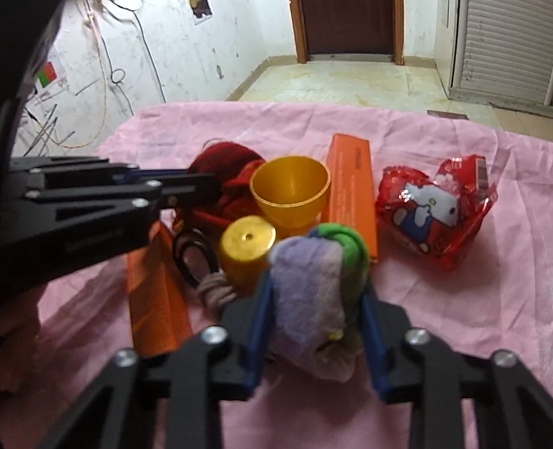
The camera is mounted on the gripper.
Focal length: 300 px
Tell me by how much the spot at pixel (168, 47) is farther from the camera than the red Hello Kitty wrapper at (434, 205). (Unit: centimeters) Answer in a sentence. From the viewpoint, the spot at pixel (168, 47) is farther than the red Hello Kitty wrapper at (434, 205) by approximately 113.3 cm.
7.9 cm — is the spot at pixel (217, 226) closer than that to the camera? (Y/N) N.
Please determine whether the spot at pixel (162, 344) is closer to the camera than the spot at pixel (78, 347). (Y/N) Y.
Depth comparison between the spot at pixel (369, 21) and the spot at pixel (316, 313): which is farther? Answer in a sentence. In terms of distance to the camera, between the spot at pixel (369, 21) and the spot at pixel (316, 313) the larger belongs to the spot at pixel (369, 21).
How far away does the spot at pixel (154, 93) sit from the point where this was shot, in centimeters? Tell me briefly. The spot at pixel (154, 93) sits 125.6 cm from the camera.
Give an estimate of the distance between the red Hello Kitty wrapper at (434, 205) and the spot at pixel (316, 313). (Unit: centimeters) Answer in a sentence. Going straight from the red Hello Kitty wrapper at (434, 205) to the spot at pixel (316, 313) covers 7.9 cm.
